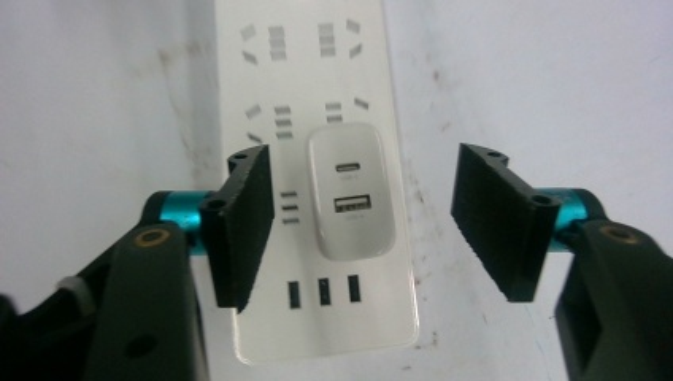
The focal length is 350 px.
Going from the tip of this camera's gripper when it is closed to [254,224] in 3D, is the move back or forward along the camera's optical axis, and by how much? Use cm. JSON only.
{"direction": "back", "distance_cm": 1.8}

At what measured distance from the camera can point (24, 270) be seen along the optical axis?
184 mm

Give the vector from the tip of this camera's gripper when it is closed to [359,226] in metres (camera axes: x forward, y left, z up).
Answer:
(0.053, -0.002, -0.011)

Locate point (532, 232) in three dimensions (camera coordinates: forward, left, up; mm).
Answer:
(78, -44, -10)

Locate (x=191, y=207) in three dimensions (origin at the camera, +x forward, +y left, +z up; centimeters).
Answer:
(8.5, 3.6, -0.4)

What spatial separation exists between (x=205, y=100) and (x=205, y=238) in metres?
0.146

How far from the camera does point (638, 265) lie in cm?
6.4

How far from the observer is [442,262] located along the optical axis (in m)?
0.194

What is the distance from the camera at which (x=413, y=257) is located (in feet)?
0.636

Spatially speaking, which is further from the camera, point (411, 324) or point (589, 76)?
point (589, 76)

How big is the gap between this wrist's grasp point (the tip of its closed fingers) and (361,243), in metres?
0.055

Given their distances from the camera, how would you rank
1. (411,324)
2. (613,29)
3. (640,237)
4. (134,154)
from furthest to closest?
1. (613,29)
2. (134,154)
3. (411,324)
4. (640,237)

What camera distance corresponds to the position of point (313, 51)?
6.91 inches

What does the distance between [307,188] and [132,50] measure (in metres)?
0.138

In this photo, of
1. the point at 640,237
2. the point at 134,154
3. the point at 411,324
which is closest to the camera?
the point at 640,237

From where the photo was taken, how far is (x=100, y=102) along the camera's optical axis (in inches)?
7.75

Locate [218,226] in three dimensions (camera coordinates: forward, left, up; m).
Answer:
(0.075, 0.025, -0.008)

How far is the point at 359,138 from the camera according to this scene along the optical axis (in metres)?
0.171

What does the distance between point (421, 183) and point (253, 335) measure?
4.71 inches

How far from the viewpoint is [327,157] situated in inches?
6.64

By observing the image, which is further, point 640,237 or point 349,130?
point 349,130

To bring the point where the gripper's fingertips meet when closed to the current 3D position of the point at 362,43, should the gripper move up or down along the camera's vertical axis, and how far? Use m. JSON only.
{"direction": "up", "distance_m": 0.082}

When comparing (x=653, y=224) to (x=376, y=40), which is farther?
(x=653, y=224)

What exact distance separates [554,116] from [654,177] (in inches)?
2.75

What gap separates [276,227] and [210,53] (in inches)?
4.58

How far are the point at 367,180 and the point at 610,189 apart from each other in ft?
0.503

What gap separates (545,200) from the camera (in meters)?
0.079
